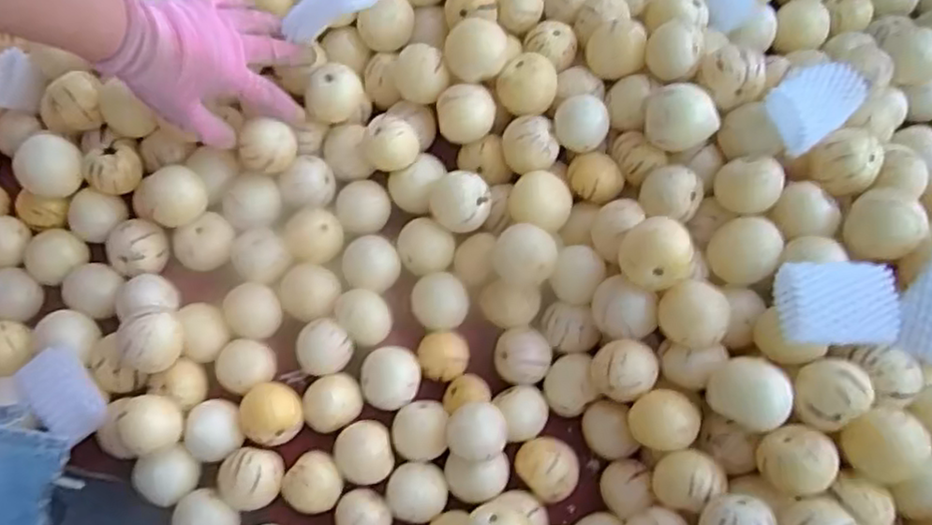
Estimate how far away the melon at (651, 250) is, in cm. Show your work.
Opposite edges: (617, 254), (695, 254)
Real size ~ 5.8 cm
Apparent size = 695 - 617 = 78 px
Focal length ~ 660 px
Depth = focal length * real size / apparent size = 660 * 5.8 / 78 = 49.1 cm
